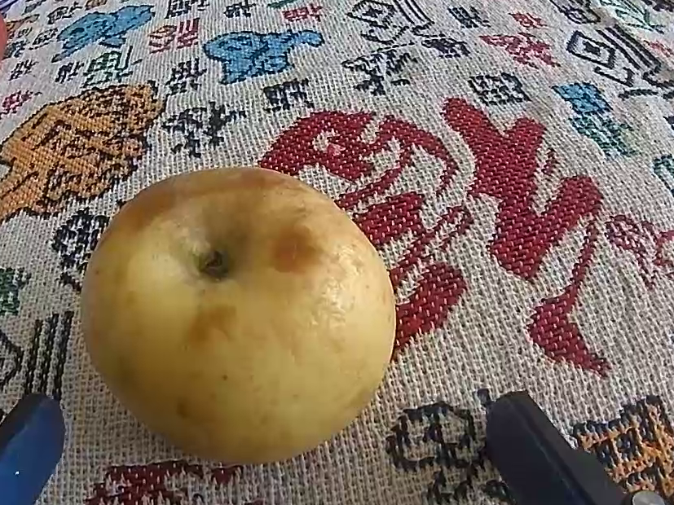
If one sentence says the yellow apple at (235, 312) is not left of centre and another says the yellow apple at (235, 312) is not right of centre, which sentence is wrong, the first or the second?
A: the first B: the second
A
Suppose the image is mirrored across its horizontal midline. Is the yellow apple at (235, 312) then right or left of centre?
A: left B: right
A
